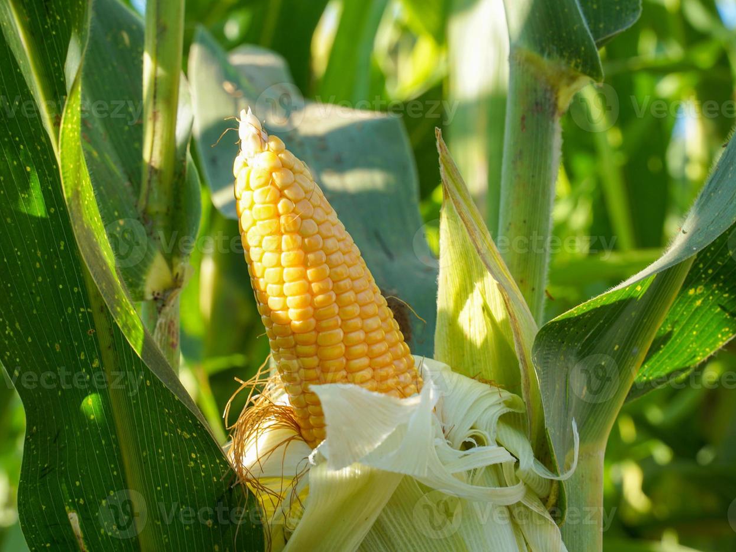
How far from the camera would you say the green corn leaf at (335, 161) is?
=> I'd estimate 70.6 centimeters.
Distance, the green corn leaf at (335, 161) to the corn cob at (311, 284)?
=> Estimated: 23.9 centimeters.
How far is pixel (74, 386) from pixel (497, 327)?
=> Best guess: 18.1 centimeters.
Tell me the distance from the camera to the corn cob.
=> That's 47.8 centimeters.
